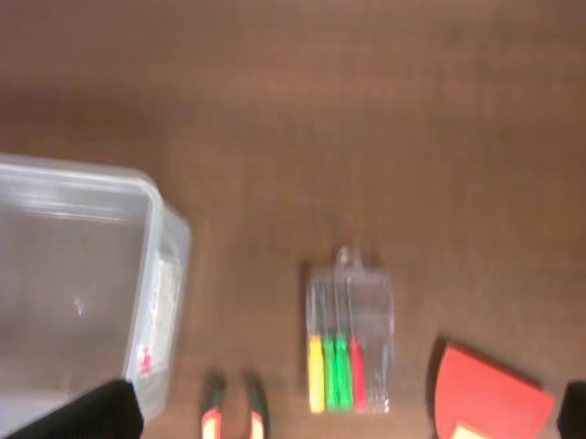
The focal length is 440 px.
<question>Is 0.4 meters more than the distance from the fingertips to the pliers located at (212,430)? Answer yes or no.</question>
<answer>Yes.</answer>
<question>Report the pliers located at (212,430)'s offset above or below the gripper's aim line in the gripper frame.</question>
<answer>Down: 0.210 meters.</answer>
